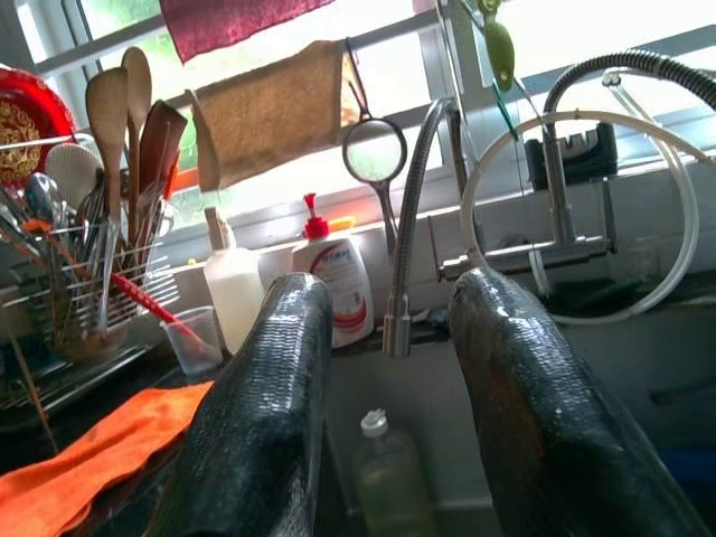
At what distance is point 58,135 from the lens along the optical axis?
1.883 feet

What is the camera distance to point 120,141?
529 millimetres

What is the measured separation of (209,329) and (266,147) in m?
0.250

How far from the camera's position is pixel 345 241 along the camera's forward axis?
1.777 ft

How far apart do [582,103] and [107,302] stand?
0.555 meters

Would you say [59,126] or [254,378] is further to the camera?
[59,126]

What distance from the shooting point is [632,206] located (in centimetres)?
47.7

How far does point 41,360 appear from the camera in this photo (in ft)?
1.996

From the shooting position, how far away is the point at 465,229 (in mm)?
494

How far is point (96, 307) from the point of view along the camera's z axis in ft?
1.618

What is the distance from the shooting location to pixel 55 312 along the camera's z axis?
0.486 metres

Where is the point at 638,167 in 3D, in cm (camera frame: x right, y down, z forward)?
(30.6, -11.4, 49.4)

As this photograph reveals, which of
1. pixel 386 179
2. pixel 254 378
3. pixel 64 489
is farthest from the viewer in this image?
pixel 386 179

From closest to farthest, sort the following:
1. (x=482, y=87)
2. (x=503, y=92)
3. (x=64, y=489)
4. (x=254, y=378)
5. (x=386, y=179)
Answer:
1. (x=254, y=378)
2. (x=64, y=489)
3. (x=503, y=92)
4. (x=482, y=87)
5. (x=386, y=179)

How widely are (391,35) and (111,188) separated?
0.381m

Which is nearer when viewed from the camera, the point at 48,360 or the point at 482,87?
the point at 482,87

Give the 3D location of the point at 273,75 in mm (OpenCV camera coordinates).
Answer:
(-113, -249, 571)

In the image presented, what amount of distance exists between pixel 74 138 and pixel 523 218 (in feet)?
1.885

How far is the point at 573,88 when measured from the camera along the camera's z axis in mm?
465

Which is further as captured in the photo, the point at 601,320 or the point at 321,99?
the point at 321,99

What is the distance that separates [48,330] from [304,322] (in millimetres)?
539

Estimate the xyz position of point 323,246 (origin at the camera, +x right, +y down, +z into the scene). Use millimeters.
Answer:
(-45, -28, 533)

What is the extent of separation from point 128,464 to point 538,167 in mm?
501
